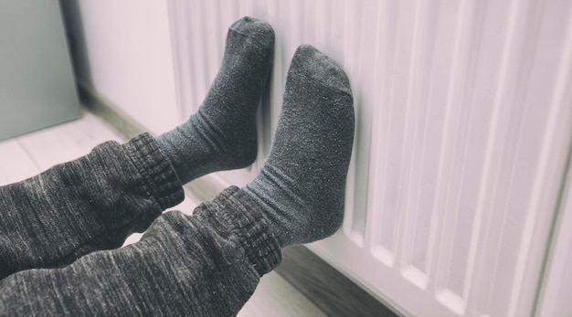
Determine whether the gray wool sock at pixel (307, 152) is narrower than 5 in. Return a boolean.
True
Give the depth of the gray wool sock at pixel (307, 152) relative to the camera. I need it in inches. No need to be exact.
45 in
